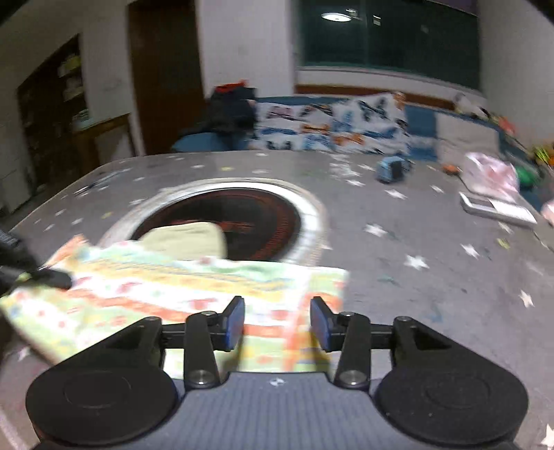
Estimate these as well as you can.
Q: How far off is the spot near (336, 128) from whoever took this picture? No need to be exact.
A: ~1.70 m
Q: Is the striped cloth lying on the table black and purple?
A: No, it's pale yellow, green and pink.
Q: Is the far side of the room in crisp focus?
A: No, it's a bit blurry.
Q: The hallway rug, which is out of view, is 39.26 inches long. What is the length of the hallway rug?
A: 39.26 inches
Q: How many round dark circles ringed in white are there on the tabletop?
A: There is one dark circle with a white ring on the tabletop.
